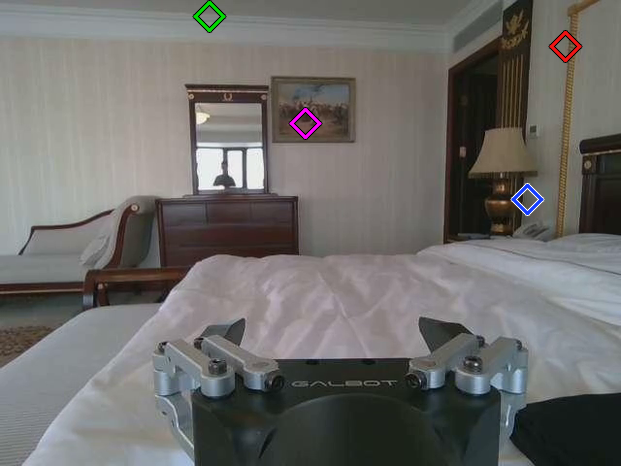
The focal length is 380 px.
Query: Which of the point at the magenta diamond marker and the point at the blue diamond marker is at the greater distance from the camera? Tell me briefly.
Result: Farther: the point at the magenta diamond marker
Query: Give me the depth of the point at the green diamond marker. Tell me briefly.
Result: Depth: 3.40 meters.
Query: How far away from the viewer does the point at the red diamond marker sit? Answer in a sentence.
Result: The point at the red diamond marker sits about 2.36 meters away.
